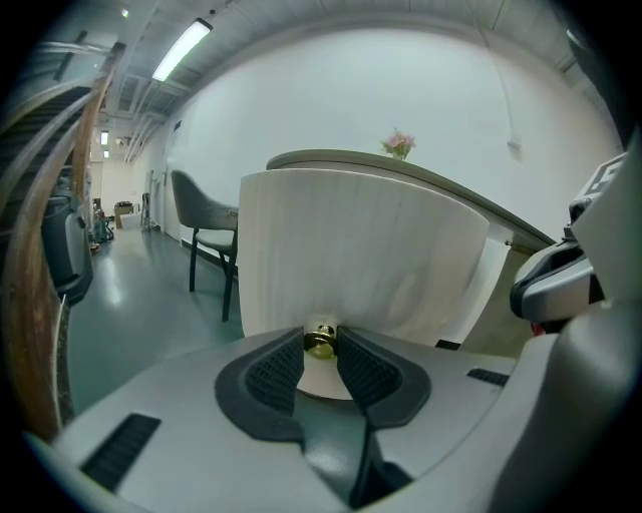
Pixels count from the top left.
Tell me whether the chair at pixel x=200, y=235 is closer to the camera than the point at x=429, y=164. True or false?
false

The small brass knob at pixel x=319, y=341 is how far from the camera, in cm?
I'd estimate 10 cm.

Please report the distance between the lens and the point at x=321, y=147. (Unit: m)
Its depth is about 0.82 m.

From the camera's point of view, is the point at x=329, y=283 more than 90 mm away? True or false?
true

